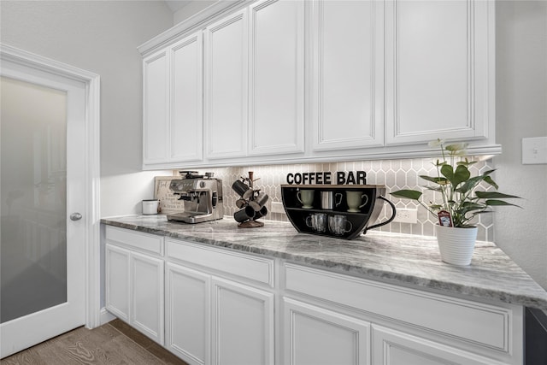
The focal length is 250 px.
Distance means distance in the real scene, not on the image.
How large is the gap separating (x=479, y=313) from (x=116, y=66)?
3042 millimetres

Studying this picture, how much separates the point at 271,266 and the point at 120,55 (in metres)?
2.44

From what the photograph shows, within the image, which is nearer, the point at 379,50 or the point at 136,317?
the point at 379,50

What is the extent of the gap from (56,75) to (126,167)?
892 mm

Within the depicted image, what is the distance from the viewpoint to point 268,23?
1.67 meters

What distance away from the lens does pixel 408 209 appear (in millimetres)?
1496

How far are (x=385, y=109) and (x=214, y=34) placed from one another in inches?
57.3

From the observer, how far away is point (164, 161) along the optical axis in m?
2.32

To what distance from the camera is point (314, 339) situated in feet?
3.75

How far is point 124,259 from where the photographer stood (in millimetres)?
2076

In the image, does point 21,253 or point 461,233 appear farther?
point 21,253

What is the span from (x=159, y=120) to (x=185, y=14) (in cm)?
124

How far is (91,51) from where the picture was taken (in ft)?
7.23

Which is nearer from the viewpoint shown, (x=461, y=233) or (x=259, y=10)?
(x=461, y=233)

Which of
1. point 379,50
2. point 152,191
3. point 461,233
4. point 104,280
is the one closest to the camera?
point 461,233

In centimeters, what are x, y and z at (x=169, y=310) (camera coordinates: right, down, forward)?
(-71, 88, 173)

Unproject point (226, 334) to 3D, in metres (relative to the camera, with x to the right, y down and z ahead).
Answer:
(-0.26, 0.86, 1.43)

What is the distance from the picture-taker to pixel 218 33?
6.37ft

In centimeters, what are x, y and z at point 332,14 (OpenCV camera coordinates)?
(34, -95, 144)

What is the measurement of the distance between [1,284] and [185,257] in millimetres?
1426

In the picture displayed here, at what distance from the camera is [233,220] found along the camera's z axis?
7.09 ft

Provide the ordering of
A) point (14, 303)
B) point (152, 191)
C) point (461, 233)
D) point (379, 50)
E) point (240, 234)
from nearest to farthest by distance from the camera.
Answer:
point (461, 233) < point (379, 50) < point (240, 234) < point (14, 303) < point (152, 191)

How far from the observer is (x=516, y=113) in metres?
1.27
